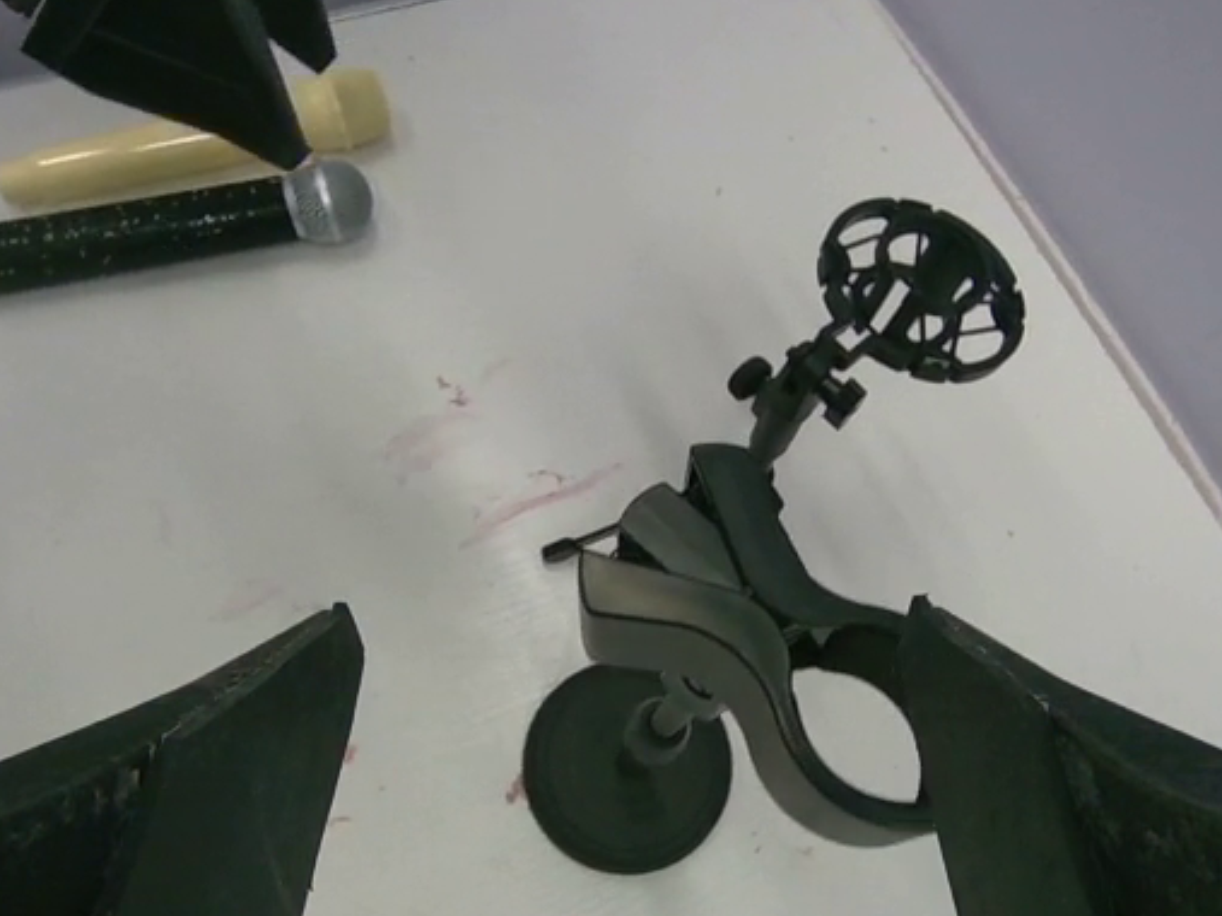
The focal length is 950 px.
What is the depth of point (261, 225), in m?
0.561
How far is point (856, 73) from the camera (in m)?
0.710
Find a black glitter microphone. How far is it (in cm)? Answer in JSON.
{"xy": [321, 203], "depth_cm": 55.6}
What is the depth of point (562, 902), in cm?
47.4
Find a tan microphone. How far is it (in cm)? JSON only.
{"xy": [343, 112], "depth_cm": 58.7}
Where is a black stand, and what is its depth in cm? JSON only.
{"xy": [702, 608], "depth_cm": 20.0}
